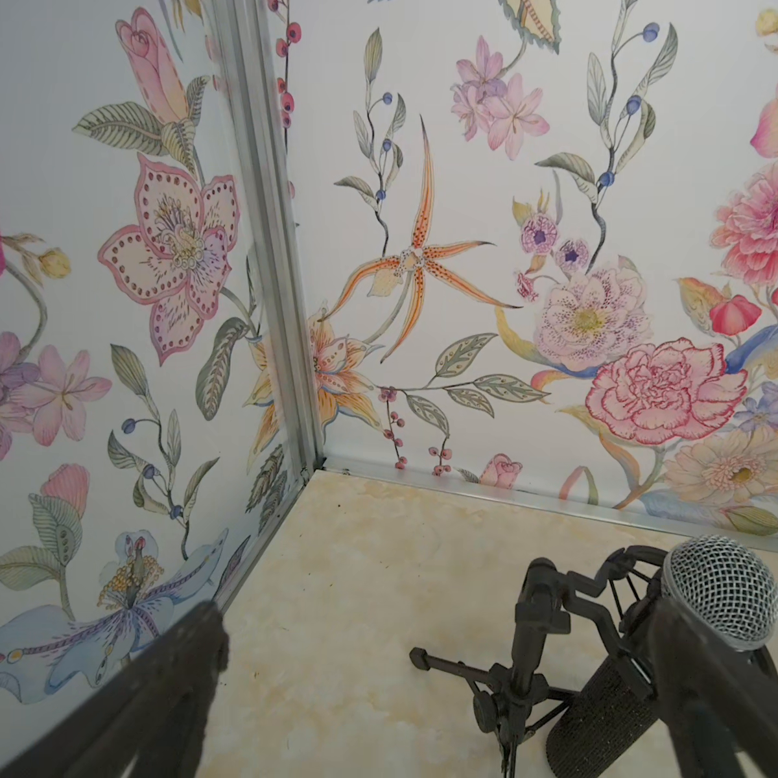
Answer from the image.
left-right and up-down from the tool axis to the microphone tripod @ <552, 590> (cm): right 5.9; down 11.1
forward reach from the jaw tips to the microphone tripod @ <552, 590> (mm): 97
